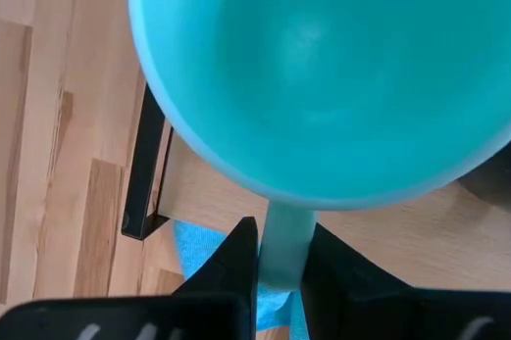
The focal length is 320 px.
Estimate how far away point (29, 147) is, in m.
0.357
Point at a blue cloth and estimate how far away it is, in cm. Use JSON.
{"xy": [197, 240], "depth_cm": 31.6}
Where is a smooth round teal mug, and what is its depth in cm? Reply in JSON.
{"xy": [304, 72], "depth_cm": 11.2}
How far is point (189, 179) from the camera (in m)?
0.181
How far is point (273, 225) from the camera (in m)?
0.086
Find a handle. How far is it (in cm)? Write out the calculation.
Location: (291, 219)
Endpoints: (261, 242), (307, 253)
Apparent size = √((307 − 261)² + (253 − 242)²) = 47 px
Actual size ≈ 1.3 cm
Depth = focal length × actual size ÷ apparent size = 320 × 1.3 ÷ 47 = 8.9 cm
